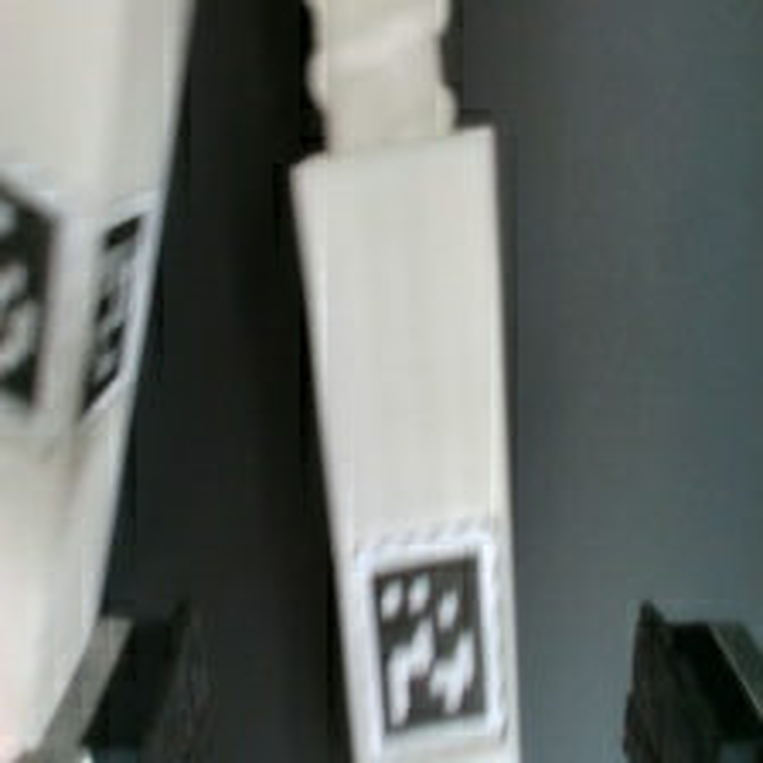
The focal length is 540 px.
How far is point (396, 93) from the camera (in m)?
0.094
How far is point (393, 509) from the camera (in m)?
0.099
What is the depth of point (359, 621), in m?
0.101
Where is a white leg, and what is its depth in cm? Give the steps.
Pixel: (403, 342)
Opposite edges: (324, 452), (504, 445)
Size in pixels = √((504 - 324)² + (452 - 445)²) = 180 px
Actual size ≈ 3.3 cm
Depth = focal length × actual size / size in pixels = 540 × 3.3 / 180 = 9.9 cm
